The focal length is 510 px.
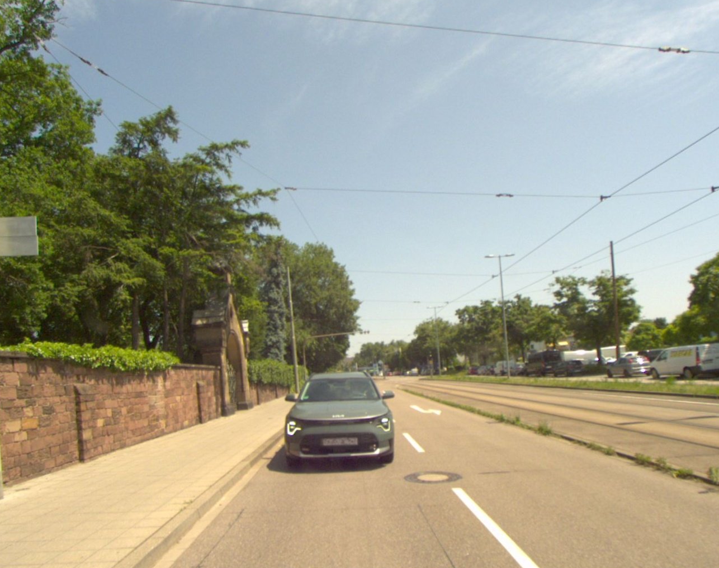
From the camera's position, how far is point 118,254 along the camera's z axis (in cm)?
1797

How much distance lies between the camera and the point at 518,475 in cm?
749

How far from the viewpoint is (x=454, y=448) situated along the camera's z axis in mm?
10183

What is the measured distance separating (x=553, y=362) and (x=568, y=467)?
45.1m

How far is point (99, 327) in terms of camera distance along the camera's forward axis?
30.1 meters

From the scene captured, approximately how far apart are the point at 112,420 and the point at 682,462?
1054 centimetres

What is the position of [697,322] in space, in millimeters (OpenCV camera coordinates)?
(38041, 4626, 58129)

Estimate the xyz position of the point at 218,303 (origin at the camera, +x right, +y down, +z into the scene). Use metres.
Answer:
(-5.88, 0.88, 21.18)

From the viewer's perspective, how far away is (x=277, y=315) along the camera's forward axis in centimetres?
4725

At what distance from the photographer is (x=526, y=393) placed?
26.3m

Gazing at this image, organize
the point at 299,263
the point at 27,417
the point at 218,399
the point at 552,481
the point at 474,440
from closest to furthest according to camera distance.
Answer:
1. the point at 552,481
2. the point at 27,417
3. the point at 474,440
4. the point at 218,399
5. the point at 299,263

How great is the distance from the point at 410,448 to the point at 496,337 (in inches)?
2624

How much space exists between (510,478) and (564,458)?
2116mm

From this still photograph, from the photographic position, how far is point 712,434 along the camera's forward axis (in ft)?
32.7

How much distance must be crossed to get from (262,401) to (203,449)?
15959 mm

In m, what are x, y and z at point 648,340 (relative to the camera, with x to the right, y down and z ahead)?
(45.12, 9.07, 80.13)

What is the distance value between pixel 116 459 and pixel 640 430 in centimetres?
1137

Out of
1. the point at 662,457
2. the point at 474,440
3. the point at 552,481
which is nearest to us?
the point at 552,481

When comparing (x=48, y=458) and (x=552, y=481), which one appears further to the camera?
(x=48, y=458)

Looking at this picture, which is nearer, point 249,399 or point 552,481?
point 552,481

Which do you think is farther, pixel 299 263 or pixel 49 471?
pixel 299 263

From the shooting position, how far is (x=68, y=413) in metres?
8.68

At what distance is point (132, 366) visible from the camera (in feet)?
36.8
